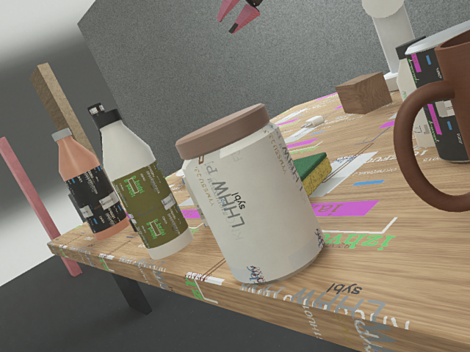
- Let me know whether the spot at (271, 158) is farther from the camera than 0.38 meters.
- no
- How far back from the lens is the bottle @ (89, 187)? A rough figure will do.
- 0.65 meters
- How far away does the jar @ (252, 196) sit from the point where this was shot? A rough figure will do.
- 0.26 meters
- Give me the depth of the charger @ (313, 122). A rough figure will do.
- 0.81 meters
- What is the Euclidean distance between the jar @ (252, 196) and the bottle @ (89, 187)? A rough figure will do.
- 0.47 meters
- Estimate the distance from the camera to the block @ (364, 94). A rough figure will do.
- 0.72 meters
- Give the depth of the spot at (96, 170) relative to the camera. A rough figure will do.
- 0.66 meters
- Distance from camera: which is greater, the spot at (469, 55) or the spot at (390, 160)?
- the spot at (390, 160)
